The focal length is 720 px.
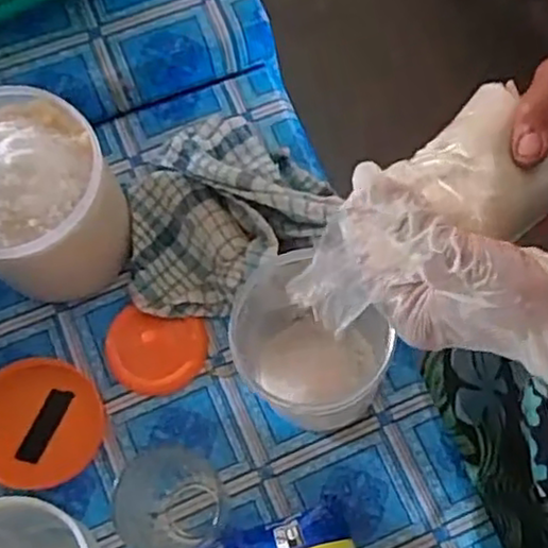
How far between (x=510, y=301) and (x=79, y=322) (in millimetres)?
375

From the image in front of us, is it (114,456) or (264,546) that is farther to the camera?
(114,456)

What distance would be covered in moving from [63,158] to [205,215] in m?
0.11

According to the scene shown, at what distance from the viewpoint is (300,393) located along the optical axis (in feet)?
1.73

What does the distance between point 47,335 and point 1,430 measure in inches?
3.22

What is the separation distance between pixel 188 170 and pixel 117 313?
0.13 metres

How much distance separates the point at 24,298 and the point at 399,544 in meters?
0.35

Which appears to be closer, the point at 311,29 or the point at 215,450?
the point at 215,450

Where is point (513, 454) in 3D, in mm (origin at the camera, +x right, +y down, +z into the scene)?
(201, 151, 579)

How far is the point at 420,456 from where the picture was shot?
20.79 inches

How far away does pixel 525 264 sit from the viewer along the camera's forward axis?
329mm

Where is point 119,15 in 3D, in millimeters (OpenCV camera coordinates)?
(-128, -215, 644)

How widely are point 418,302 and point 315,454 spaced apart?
0.21m

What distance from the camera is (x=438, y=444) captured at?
20.87 inches

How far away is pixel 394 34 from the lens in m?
1.56

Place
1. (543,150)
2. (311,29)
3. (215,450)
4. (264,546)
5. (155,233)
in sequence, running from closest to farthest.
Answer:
(543,150)
(264,546)
(215,450)
(155,233)
(311,29)

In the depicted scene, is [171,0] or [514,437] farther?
[171,0]

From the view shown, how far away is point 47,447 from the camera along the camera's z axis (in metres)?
0.55

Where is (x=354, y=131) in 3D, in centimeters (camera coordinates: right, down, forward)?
(17.8, -30.6, 159.5)

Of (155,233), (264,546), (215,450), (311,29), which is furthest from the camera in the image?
(311,29)

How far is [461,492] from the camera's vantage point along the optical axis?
1.694 ft

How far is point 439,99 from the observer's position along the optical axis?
160.4cm

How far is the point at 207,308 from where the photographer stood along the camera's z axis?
57.3 centimetres
